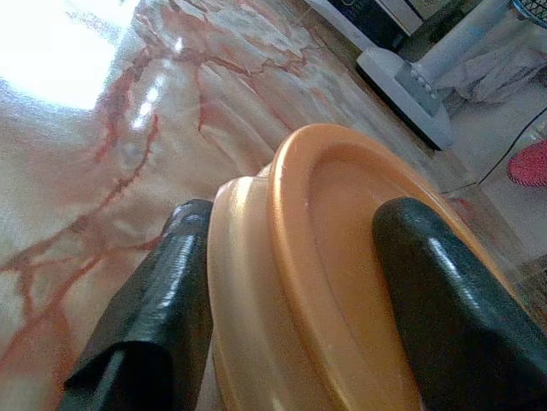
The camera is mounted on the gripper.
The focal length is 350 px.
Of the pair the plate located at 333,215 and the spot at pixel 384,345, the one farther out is the plate located at 333,215.
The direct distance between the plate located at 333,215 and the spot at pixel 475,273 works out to 1.8 inches.
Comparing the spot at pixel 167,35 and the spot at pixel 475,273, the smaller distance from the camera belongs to the spot at pixel 475,273.
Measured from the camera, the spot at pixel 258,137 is 8.3 inches away.
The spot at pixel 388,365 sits 3.0 inches from the camera.
